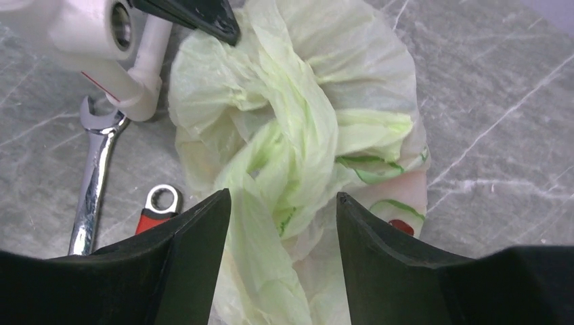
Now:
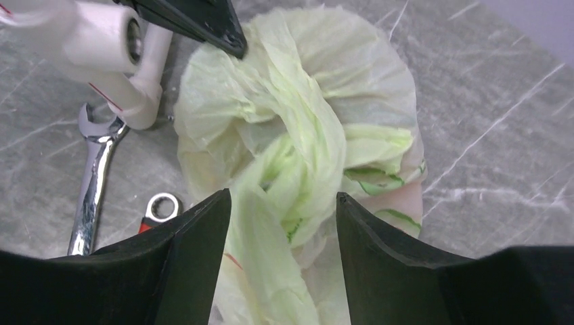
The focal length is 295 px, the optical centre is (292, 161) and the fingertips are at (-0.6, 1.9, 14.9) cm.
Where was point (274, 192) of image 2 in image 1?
[263, 179]
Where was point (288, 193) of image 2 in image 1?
[277, 180]
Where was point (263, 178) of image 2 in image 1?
[251, 165]
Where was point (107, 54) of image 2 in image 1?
[92, 39]
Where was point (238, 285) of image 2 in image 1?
[231, 276]
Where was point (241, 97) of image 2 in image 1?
[234, 85]
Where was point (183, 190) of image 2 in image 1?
[181, 181]
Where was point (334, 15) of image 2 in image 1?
out of view
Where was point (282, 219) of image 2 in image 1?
[273, 209]
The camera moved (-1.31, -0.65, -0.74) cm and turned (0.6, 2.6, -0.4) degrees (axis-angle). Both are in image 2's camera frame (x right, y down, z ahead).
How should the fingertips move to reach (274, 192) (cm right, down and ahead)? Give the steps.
Same point in image 1: (263, 179)
Lens distortion: small
With the camera's turn undone = (263, 179) rotated by (-0.6, -2.6, 0.4) degrees = (249, 182)
Parallax in x = 249 - 274 = -25 px
Pixels from centre = 249 - 292 = -43 px
Depth = (focal length * move right - pixels from centre * move ahead) / parallax = (295 * (-1.31) - (-43) * (-0.74)) / (-25) = (-386.45 - 31.82) / (-25) = -418.27 / (-25) = 16.7 cm
Right of the camera = (x - centre x) * depth / focal length = (274 - 292) * 16.7 / 295 = -1.0 cm
Down from the camera = (y - centre y) * depth / focal length = (192 - 161) * 16.7 / 295 = 1.8 cm
From the fingertips = (right, down, depth) - fingertips = (-1.0, 1.8, 16.7) - (-0.6, 1.9, 14.9) = (-0.4, -0.1, 1.8) cm
Is that point where the fingertips would close? maybe
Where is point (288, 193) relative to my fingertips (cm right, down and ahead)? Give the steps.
Same point in image 1: (277, 180)
Lens distortion: small
With the camera's turn undone = (277, 180) rotated by (-0.6, -2.6, 0.4) degrees = (263, 183)
Parallax in x = 263 - 288 = -25 px
Pixels from centre = 263 - 292 = -29 px
Depth = (focal length * move right - pixels from centre * move ahead) / parallax = (295 * (-1.31) - (-29) * (-0.74)) / (-25) = (-386.45 - 21.46) / (-25) = -407.91 / (-25) = 16.3 cm
Right of the camera = (x - centre x) * depth / focal length = (288 - 292) * 16.3 / 295 = -0.2 cm
Down from the camera = (y - centre y) * depth / focal length = (193 - 161) * 16.3 / 295 = 1.8 cm
From the fingertips = (right, down, depth) - fingertips = (-0.2, 1.8, 16.3) - (-0.6, 1.9, 14.9) = (0.4, -0.1, 1.4) cm
Is that point where the fingertips would close? maybe
